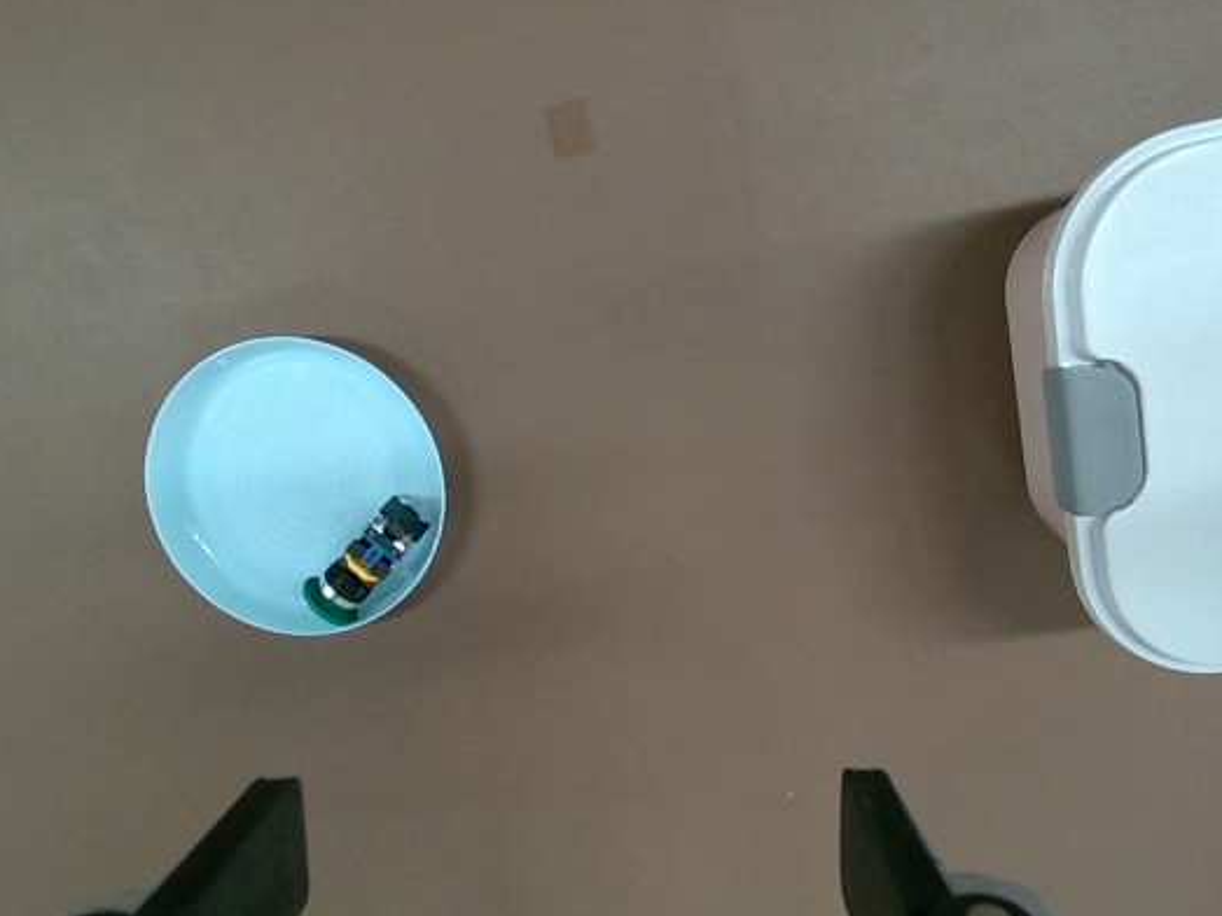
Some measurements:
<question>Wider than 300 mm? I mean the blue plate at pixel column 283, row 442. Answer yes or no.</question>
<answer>no</answer>
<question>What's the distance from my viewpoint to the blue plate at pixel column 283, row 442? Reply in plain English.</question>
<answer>Seen from the camera, the blue plate at pixel column 283, row 442 lies at a depth of 561 mm.</answer>
